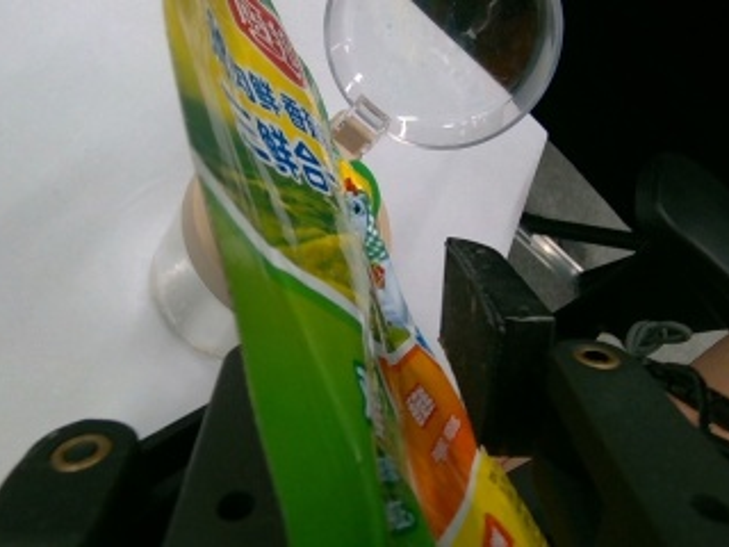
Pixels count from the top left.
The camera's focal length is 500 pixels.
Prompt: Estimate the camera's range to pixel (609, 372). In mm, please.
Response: About 72 mm.

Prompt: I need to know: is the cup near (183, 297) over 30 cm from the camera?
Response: nope

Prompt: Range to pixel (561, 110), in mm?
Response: I'd estimate 1238 mm.

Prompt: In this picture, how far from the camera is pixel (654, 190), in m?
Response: The depth is 0.342 m.

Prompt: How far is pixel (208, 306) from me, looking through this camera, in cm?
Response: It's about 24.7 cm away.

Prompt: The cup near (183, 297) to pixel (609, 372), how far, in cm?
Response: My estimate is 21.1 cm.

